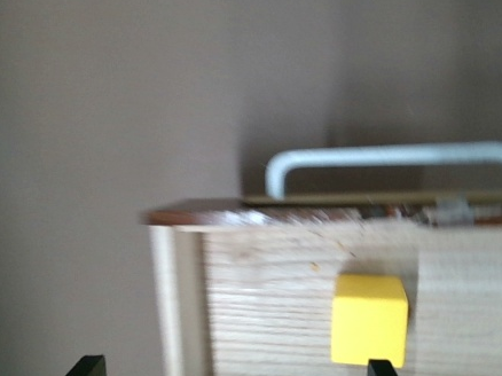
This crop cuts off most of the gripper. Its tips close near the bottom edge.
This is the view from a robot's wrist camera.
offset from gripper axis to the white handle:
Right: 146 mm, then up: 81 mm.
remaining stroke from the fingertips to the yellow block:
131 mm.
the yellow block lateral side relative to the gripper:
Right.
